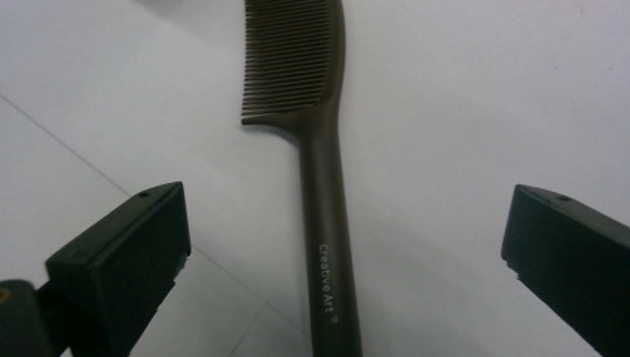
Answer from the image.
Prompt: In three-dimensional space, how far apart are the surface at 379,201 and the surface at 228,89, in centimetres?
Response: 9.4

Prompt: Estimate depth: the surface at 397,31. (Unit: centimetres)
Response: 17.0

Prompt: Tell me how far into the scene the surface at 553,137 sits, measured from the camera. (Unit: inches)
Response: 6.0

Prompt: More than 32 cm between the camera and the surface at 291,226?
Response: no

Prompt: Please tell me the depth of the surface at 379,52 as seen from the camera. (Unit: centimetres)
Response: 16.7

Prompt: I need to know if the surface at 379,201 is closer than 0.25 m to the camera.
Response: yes

